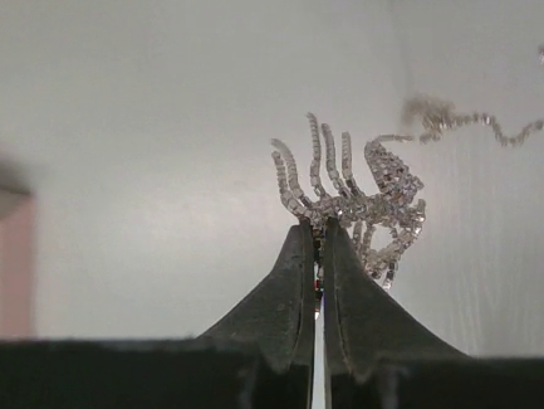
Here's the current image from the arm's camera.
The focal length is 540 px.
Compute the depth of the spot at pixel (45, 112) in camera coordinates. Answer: 281 mm
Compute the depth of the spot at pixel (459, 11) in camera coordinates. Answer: 215 mm
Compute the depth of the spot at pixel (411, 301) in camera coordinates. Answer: 285 mm
